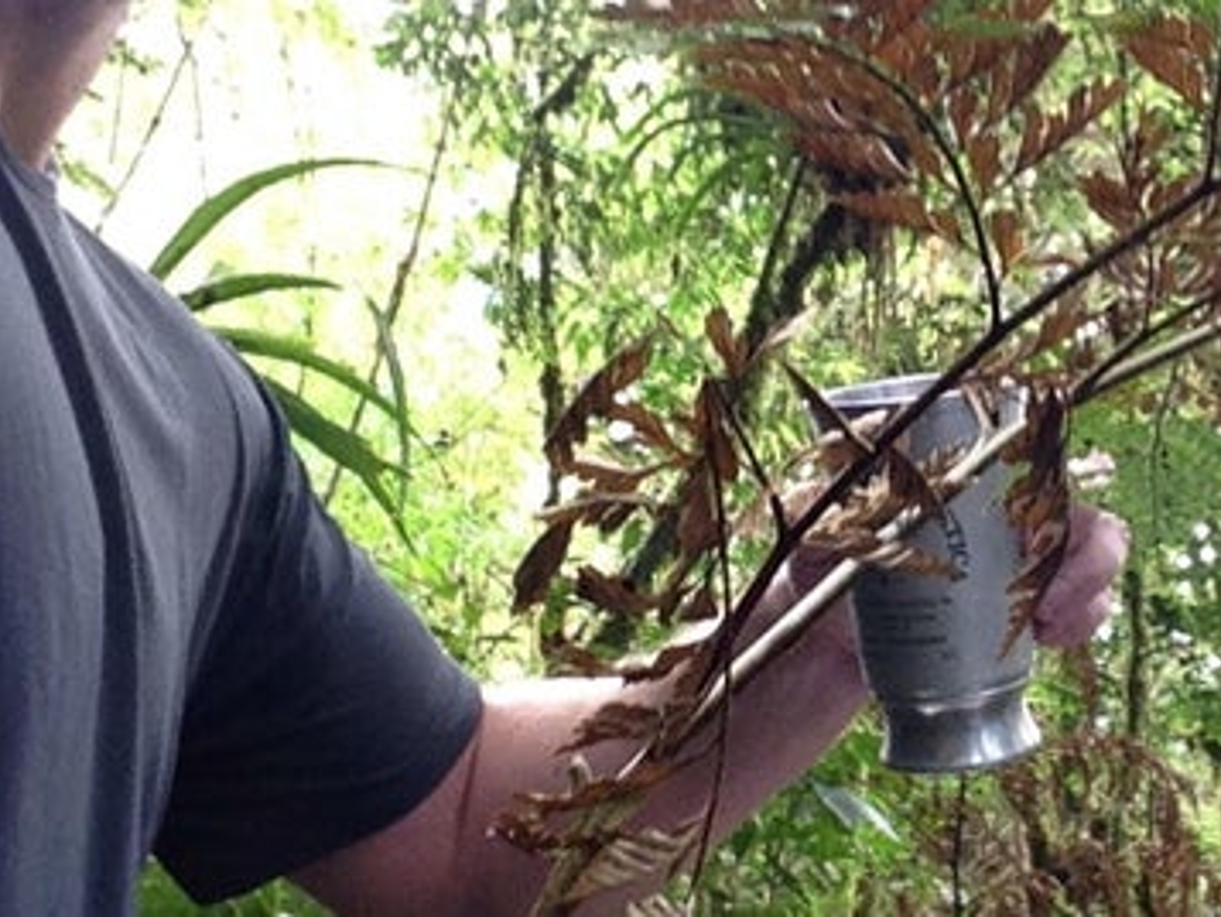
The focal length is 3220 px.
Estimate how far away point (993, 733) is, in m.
1.483
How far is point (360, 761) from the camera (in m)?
1.837
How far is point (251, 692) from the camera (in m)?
1.803
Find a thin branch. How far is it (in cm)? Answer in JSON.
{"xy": [1007, 330], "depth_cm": 125.5}
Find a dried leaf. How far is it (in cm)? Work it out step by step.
Pixel: (1038, 508)
Opposite edges: (1003, 651), (1048, 388)
Apparent span = √((1048 - 1003)² + (651 - 388)²) = 267 px
Real span ≈ 10.4 cm
Depth = focal length · real span / apparent span = 3220 · 10.4 / 267 = 125.4 cm
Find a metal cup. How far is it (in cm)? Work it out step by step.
Pixel: (952, 614)
Opposite edges: (931, 378), (959, 771)
Apparent span = √((959 - 931)² + (771 - 378)²) = 394 px
Real span ≈ 18.0 cm
Depth = focal length · real span / apparent span = 3220 · 18.0 / 394 = 147.1 cm
